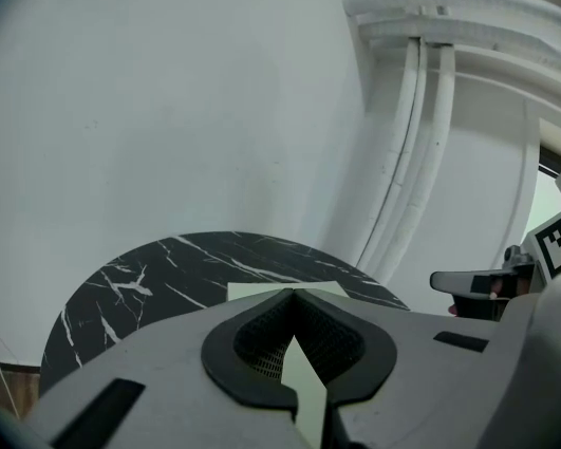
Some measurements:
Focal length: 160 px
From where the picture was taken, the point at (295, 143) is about 595 mm away.
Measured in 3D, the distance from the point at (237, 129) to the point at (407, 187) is 753 mm.
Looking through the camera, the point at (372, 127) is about 822 mm away.
